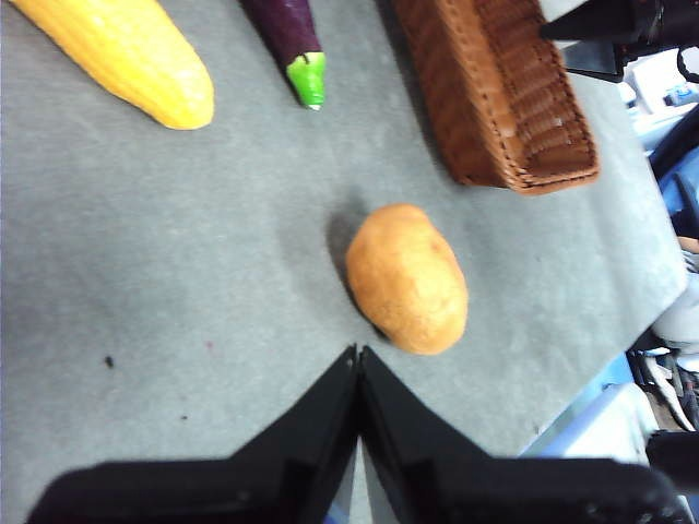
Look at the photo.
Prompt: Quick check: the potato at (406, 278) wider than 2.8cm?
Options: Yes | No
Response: Yes

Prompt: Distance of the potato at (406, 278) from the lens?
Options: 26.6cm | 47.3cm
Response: 26.6cm

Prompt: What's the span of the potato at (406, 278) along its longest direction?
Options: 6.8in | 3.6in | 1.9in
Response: 3.6in

